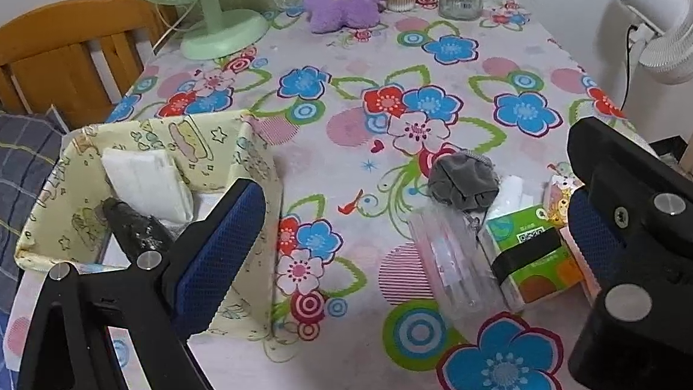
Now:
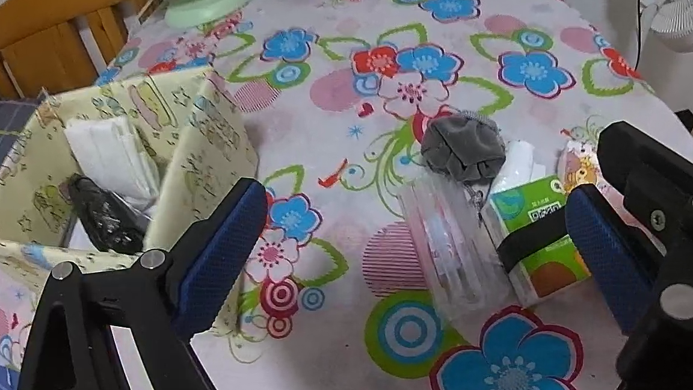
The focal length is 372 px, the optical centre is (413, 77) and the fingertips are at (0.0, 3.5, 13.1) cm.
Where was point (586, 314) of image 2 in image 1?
[567, 320]
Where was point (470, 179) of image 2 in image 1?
[468, 208]
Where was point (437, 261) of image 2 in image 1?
[442, 275]
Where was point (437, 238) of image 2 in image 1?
[442, 256]
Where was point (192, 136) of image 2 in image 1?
[239, 173]
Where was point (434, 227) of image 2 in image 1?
[439, 247]
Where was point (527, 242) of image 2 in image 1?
[516, 259]
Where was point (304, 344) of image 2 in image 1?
[330, 345]
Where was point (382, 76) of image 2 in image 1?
[390, 115]
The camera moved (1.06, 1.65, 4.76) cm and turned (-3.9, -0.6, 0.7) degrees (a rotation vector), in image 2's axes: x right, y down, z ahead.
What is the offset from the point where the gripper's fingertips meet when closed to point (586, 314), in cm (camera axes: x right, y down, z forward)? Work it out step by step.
In image 1: (567, 320)
Lens distortion: too large to triangulate
Depth by eye ≈ 17.1 cm
Right of the camera ≈ 10.4 cm
Down from the camera ≈ 14.2 cm
Offset = (right, down, depth) − fingertips = (10.4, 14.2, 17.1) − (0.0, 3.5, 13.1) = (10.4, 10.7, 4.0) cm
If I closed now, would that point be between the fingertips? no
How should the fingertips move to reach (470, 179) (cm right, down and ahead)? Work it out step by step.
In image 1: (468, 208)
Lens distortion: small
With the camera's turn undone = (468, 208) rotated by (3.9, 0.6, -0.7) degrees = (472, 180)
Parallax in x = 472 − 470 = 2 px, too small to triangulate
Depth by eye ≈ 24.6 cm
Right of the camera ≈ 3.9 cm
Down from the camera ≈ 7.0 cm
Offset = (right, down, depth) − fingertips = (3.9, 7.0, 24.6) − (0.0, 3.5, 13.1) = (3.9, 3.5, 11.5) cm
If I closed now, would that point be between the fingertips? no
